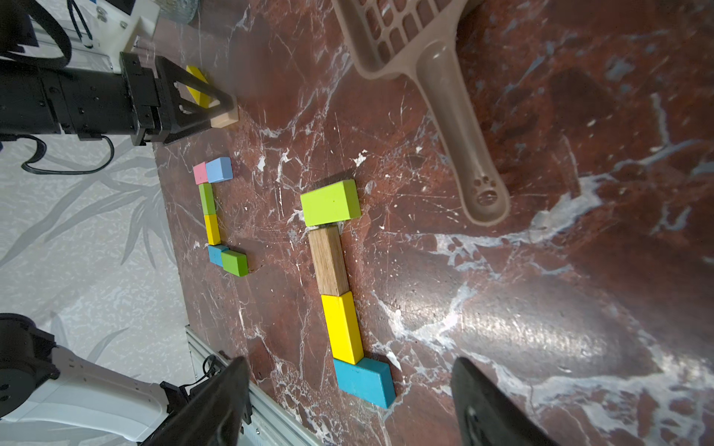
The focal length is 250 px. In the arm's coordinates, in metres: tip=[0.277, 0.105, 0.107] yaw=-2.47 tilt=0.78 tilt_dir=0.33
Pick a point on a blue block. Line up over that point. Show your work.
Blue block: at (363, 380)
Going straight down, the gripper lands at: (454, 278)
Offset right in the picture ≈ -0.065 m
Offset up in the picture ≈ -0.106 m
Picture right, in the arm's axes = (cos(yaw), sin(yaw)) = (cos(-2.47), sin(-2.47)) = (-0.783, -0.622)
Picture up, in the arm's axes = (-sin(yaw), cos(yaw)) = (0.622, -0.783)
Move = offset right × picture right + offset up × picture up = -0.065 × (-0.783, -0.622) + (-0.106) × (0.622, -0.783) = (-0.015, 0.123) m
Goal = tip + move = (0.277, 0.105) + (-0.015, 0.123) = (0.262, 0.228) m
Length of the move = √((-0.015)² + 0.123²) = 0.124 m
Lined up before the move (within 0.02 m)? 0.124 ≥ 0.02, so no
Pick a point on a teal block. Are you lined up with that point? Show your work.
Teal block: at (214, 249)
Going straight down, the gripper lands at: (454, 278)
Offset right in the picture ≈ -0.394 m
Offset up in the picture ≈ -0.066 m, ignoring height (the point only appears above the landing spot because of the viewpoint)
Picture right, in the arm's axes = (cos(yaw), sin(yaw)) = (cos(-2.47), sin(-2.47)) = (-0.783, -0.622)
Picture up, in the arm's axes = (-sin(yaw), cos(yaw)) = (0.622, -0.783)
Move = offset right × picture right + offset up × picture up = -0.394 × (-0.783, -0.622) + (-0.066) × (0.622, -0.783) = (0.267, 0.297) m
Goal = tip + move = (0.277, 0.105) + (0.267, 0.297) = (0.544, 0.402) m
Length of the move = √(0.267² + 0.297²) = 0.399 m
Lined up (within 0.02 m)? 0.399 ≥ 0.02, so no
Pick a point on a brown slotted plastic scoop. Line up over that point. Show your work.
Brown slotted plastic scoop: at (400, 34)
Going straight down, the gripper lands at: (454, 278)
Offset right in the picture ≈ -0.048 m
Offset up in the picture ≈ 0.147 m
Picture right, in the arm's axes = (cos(yaw), sin(yaw)) = (cos(-2.47), sin(-2.47)) = (-0.783, -0.622)
Picture up, in the arm's axes = (-sin(yaw), cos(yaw)) = (0.622, -0.783)
Move = offset right × picture right + offset up × picture up = -0.048 × (-0.783, -0.622) + 0.147 × (0.622, -0.783) = (0.129, -0.085) m
Goal = tip + move = (0.277, 0.105) + (0.129, -0.085) = (0.406, 0.020) m
Length of the move = √(0.129² + (-0.085)²) = 0.154 m
Lined up before the move (within 0.02 m)? 0.154 ≥ 0.02, so no
